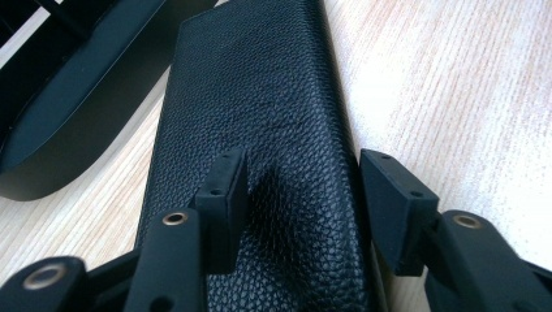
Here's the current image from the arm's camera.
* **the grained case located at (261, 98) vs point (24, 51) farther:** point (24, 51)
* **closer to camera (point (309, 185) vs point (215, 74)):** point (309, 185)
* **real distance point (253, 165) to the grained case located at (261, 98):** 3.5 cm
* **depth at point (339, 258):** 7.8 cm
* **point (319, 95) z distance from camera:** 10.9 cm
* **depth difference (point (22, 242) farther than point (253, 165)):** 7.2 cm
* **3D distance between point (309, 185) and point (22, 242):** 19.6 cm
